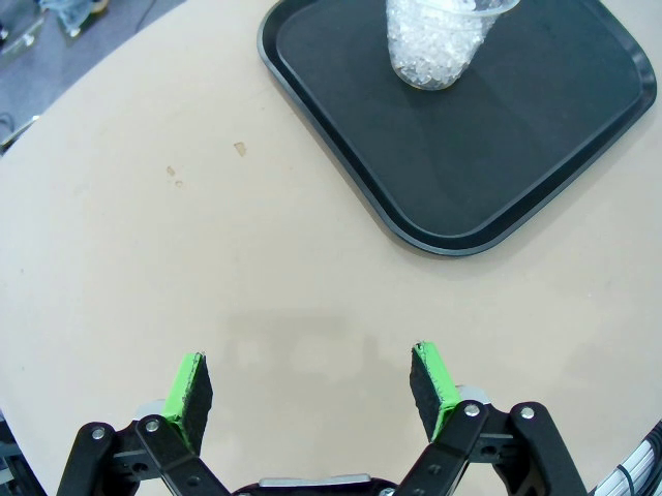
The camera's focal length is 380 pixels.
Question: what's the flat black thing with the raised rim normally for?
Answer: It's normally used for carrying food, drinks or other small items.

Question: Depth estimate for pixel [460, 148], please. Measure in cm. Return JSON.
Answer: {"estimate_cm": 25.0}

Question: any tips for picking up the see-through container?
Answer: Grip it gently by the sides and keep it upright so the loose pieces inside don't spill.

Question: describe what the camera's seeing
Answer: A black tray holding a clear cup of clear, ice-like pieces sits on a pale table, with a green-tipped black gripper at the bottom edge and a bit of floor at the top left.

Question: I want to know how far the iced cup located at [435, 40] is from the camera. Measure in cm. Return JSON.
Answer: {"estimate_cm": 19.5}

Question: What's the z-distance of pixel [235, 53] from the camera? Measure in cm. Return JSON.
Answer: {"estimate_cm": 27.4}

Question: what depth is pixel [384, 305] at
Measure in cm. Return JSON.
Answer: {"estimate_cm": 24.5}

